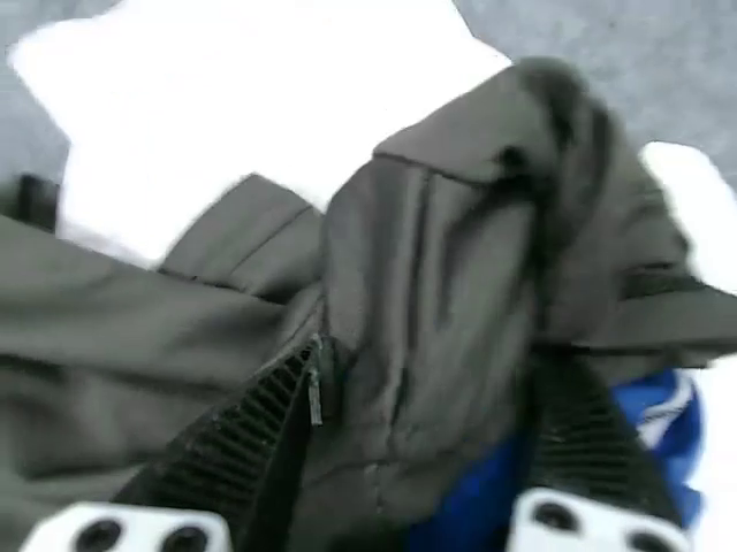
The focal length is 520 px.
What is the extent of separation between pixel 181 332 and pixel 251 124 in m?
0.08

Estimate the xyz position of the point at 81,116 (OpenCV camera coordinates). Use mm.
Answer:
(-91, -50, 174)

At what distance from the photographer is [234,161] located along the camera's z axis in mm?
178

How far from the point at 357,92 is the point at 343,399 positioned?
11.0cm

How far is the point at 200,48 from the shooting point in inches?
7.07

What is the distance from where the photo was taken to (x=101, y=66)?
0.18 metres

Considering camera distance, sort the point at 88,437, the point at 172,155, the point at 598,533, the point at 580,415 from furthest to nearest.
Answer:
1. the point at 172,155
2. the point at 88,437
3. the point at 580,415
4. the point at 598,533

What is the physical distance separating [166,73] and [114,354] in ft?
0.32

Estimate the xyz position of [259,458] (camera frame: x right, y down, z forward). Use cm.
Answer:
(-1.7, 3.3, 9.1)

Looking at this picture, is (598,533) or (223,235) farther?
(223,235)

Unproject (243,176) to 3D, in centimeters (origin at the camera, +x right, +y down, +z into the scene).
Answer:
(-3.8, -3.1, 17.8)

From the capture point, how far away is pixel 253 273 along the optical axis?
0.513ft

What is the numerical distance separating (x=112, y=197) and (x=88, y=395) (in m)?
0.07

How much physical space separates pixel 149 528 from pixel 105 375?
0.09 meters

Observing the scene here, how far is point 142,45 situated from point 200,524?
16.1cm

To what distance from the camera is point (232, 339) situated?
0.15 metres

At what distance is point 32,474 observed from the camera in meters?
0.14

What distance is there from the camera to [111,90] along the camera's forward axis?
17.6cm

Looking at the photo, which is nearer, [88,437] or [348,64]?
[88,437]

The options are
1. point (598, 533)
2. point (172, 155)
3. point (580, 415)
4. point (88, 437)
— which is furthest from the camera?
point (172, 155)

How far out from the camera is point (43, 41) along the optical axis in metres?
0.17

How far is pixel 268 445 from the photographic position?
9.5 centimetres

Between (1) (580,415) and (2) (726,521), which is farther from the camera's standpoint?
(2) (726,521)
